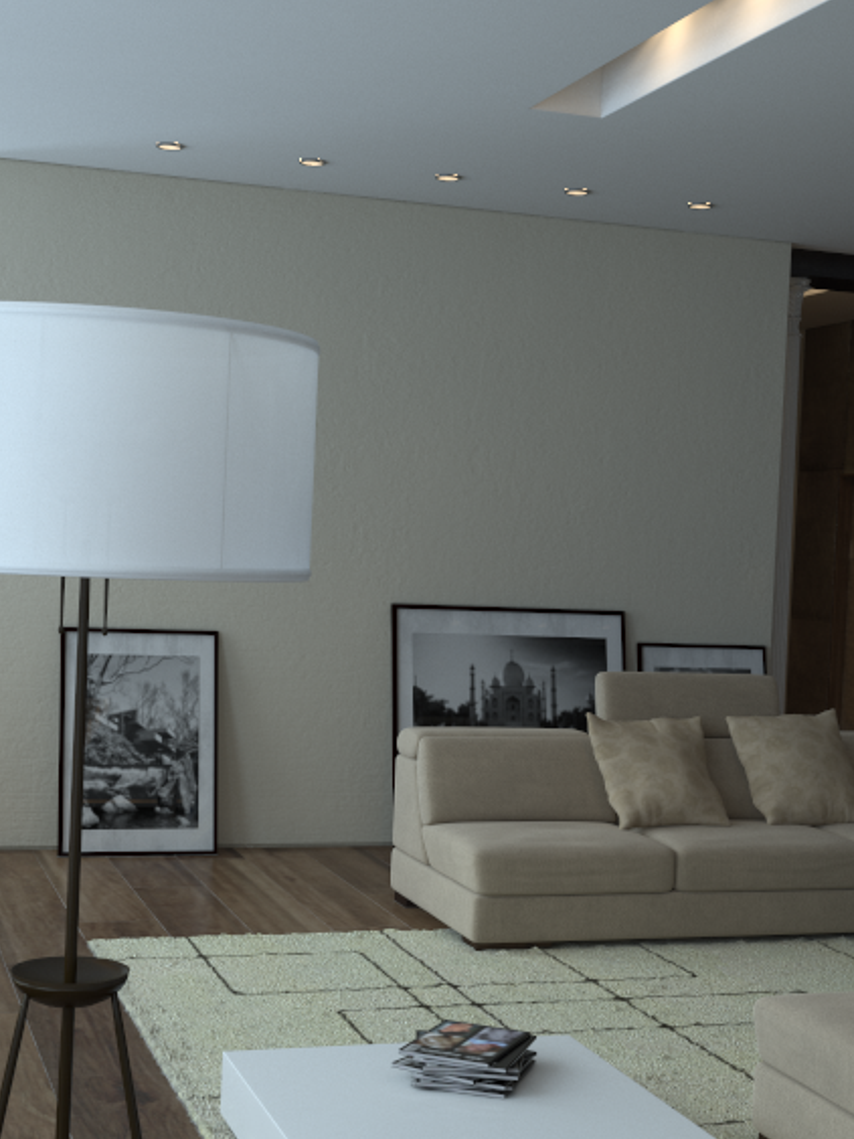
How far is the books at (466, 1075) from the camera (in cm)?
420.2
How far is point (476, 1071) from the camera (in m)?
4.20
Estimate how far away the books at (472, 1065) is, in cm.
420.0
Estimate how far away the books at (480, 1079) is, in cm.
420.2
